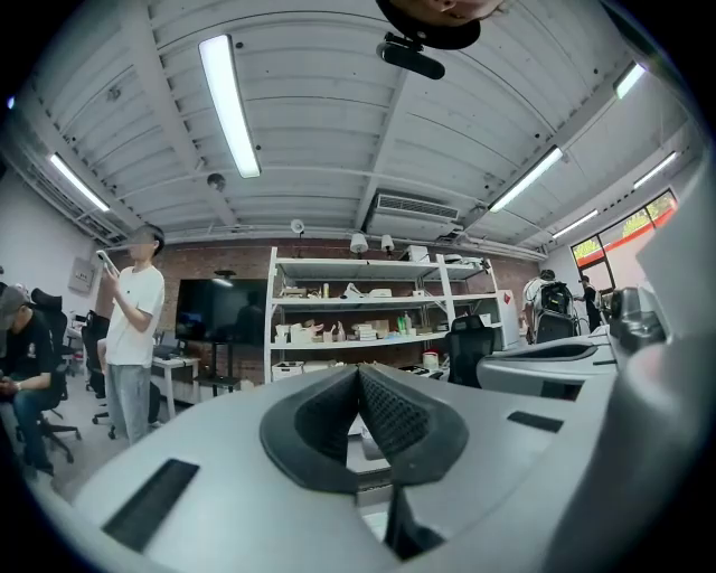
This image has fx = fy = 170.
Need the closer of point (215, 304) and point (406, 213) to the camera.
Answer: point (215, 304)
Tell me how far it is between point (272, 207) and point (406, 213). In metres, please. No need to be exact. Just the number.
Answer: 1.9
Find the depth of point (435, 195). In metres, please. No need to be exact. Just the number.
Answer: 2.1
